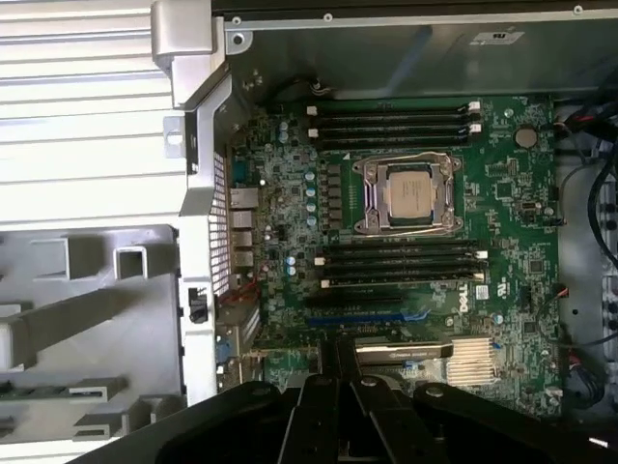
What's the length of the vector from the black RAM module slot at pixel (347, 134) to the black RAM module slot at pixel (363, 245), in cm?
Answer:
~10.4 cm.
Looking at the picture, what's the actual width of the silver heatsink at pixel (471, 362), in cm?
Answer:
~4.5 cm.
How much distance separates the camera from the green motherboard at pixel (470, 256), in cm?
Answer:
~35.2 cm.
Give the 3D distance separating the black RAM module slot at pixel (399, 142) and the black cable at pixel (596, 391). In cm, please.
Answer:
~30.1 cm.
